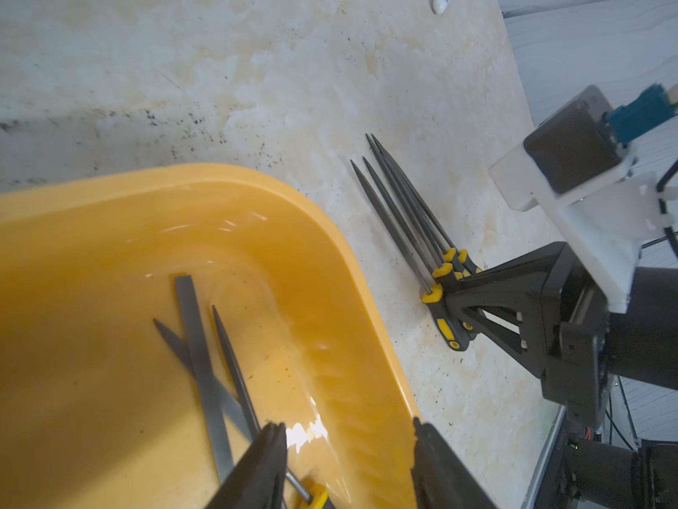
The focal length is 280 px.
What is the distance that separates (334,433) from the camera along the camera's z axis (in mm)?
153

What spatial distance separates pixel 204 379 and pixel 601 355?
0.592 ft

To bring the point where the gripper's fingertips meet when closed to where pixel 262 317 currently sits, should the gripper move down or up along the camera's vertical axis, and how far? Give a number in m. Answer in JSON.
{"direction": "up", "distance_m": 0.023}

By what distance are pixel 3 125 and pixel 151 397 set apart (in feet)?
0.358

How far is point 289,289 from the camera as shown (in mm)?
143

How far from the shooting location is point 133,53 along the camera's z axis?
0.447 ft

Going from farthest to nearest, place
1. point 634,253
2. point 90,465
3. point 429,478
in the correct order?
point 634,253 > point 90,465 > point 429,478

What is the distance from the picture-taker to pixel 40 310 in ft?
0.320

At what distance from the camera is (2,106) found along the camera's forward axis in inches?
4.17

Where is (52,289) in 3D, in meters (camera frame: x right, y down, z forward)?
(-0.098, 0.011, 0.096)

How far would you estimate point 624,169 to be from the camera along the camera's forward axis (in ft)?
0.364

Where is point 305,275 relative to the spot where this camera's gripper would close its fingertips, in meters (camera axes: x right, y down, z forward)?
(-0.015, -0.045, 0.036)

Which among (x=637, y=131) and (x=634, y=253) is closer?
(x=637, y=131)

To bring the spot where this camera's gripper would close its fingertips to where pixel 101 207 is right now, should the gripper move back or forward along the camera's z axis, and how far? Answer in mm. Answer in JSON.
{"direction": "back", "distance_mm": 21}

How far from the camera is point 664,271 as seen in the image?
134mm

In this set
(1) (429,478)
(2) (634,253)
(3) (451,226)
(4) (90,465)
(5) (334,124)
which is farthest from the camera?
(3) (451,226)

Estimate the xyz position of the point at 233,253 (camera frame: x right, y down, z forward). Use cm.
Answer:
(-5.2, 0.0, 14.0)

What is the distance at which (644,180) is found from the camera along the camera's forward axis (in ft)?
0.398

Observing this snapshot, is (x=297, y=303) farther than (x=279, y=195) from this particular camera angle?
Yes

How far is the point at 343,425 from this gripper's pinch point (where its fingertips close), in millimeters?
65

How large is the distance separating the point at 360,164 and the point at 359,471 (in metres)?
0.187

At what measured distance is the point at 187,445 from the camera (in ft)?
0.381

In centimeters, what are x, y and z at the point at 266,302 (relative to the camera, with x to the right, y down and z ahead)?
(-3.8, 2.4, 14.9)

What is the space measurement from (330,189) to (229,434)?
145 millimetres

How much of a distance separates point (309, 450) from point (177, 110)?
17.7cm

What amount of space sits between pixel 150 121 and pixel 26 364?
0.103 metres

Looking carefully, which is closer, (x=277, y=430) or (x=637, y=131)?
(x=277, y=430)
